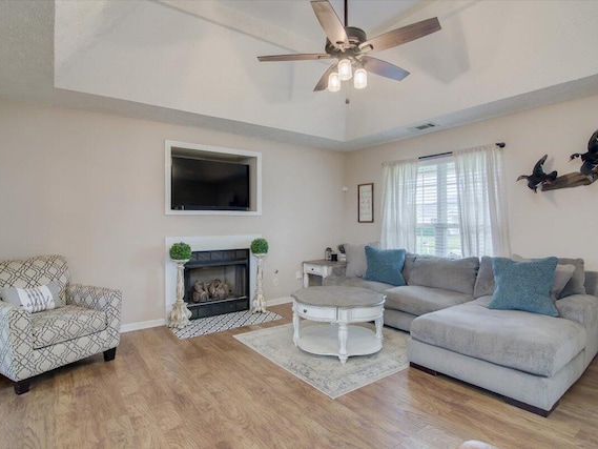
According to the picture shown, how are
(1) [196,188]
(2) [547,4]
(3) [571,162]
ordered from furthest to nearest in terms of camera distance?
(1) [196,188]
(3) [571,162]
(2) [547,4]

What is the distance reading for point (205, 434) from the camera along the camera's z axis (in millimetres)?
2088

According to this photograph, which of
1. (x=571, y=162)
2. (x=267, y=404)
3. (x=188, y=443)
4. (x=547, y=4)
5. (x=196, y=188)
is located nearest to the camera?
(x=188, y=443)

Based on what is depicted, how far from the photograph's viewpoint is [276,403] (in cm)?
245

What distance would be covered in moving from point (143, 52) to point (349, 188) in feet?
12.5

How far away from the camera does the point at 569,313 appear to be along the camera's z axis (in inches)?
112

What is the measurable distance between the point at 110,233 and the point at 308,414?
2992 millimetres

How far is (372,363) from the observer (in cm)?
308

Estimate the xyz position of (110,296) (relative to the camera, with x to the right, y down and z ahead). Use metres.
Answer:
(-1.72, 0.65, 3.12)

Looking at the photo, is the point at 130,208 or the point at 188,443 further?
the point at 130,208

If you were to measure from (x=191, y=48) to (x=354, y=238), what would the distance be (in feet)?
12.4

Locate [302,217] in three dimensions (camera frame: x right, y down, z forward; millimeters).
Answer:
(51, -121, 5634)

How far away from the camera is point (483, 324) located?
105 inches

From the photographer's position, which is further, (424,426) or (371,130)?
(371,130)

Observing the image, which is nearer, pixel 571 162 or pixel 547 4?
pixel 547 4

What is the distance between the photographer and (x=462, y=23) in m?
3.50

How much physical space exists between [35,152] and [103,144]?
643mm

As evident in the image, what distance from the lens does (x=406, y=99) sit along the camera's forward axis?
14.4ft

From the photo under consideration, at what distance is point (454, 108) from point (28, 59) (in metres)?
4.08

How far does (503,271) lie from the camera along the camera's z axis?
10.5 feet

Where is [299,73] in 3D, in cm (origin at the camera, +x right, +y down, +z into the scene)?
(0, -198, 450)

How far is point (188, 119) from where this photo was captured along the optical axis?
4173 millimetres

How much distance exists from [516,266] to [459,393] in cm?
131
